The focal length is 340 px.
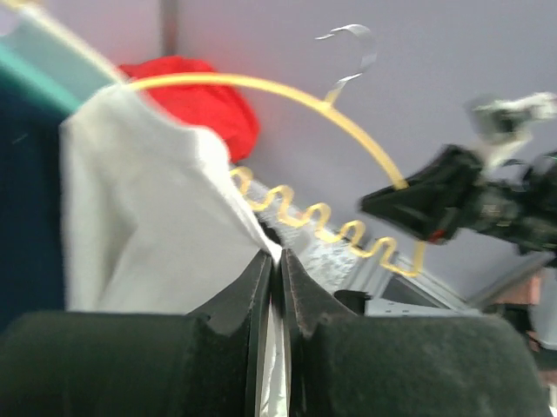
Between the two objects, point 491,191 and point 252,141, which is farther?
point 252,141

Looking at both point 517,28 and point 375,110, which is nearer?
point 517,28

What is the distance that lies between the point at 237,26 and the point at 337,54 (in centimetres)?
27.2

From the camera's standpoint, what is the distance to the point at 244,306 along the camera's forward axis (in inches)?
3.32

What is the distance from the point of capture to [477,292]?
0.838 m

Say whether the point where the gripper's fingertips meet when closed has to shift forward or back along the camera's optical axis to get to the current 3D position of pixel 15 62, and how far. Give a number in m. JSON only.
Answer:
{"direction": "forward", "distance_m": 0.142}

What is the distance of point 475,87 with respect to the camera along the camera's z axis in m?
0.598

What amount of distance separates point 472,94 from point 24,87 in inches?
26.08

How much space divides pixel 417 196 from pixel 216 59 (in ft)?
2.423

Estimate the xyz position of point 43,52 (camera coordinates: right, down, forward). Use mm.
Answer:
(-241, -164, 339)

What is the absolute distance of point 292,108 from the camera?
851mm

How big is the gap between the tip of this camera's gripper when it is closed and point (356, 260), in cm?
74.2

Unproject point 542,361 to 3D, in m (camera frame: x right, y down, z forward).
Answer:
(0.367, 0.209, 0.469)

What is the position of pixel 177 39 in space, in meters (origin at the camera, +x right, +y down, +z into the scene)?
(-0.281, -0.475, 0.915)

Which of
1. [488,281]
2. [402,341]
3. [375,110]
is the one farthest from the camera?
[488,281]

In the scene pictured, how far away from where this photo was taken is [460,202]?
352mm

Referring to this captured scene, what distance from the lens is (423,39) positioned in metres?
0.606

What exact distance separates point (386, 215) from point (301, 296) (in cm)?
31.4

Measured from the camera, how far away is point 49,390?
30 millimetres

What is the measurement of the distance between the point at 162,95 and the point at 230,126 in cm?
17.5

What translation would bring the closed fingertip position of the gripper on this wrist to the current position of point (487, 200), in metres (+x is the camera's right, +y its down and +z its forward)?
(0.215, -0.032, 0.193)

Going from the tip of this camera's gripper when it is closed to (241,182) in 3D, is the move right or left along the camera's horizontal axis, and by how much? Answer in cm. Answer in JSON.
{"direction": "left", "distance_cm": 9.0}

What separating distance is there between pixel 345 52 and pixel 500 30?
0.278 metres

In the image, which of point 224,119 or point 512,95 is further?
point 224,119

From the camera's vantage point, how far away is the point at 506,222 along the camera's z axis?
34.8 cm

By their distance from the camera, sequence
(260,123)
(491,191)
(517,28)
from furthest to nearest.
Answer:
(260,123) > (517,28) > (491,191)

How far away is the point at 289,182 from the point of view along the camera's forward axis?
995 millimetres
